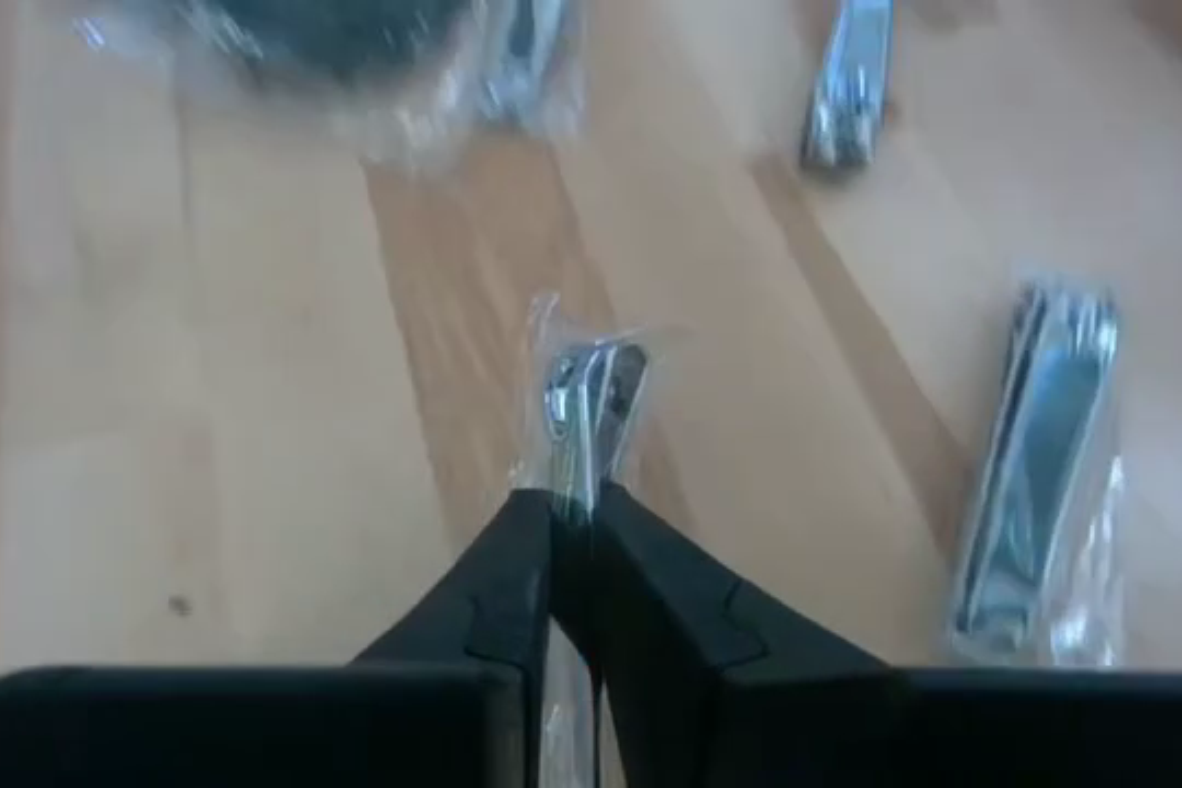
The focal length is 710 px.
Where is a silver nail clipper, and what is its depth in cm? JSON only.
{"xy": [850, 86], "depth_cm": 16.6}
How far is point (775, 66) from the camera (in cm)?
18.3
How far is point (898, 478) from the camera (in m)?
0.139
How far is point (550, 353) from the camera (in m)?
0.152
